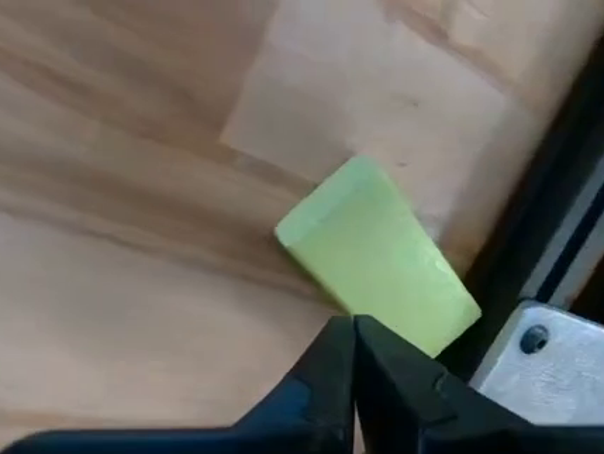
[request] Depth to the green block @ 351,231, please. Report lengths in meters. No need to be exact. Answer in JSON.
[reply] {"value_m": 0.12}
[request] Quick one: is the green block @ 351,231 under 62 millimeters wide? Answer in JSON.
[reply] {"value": true}
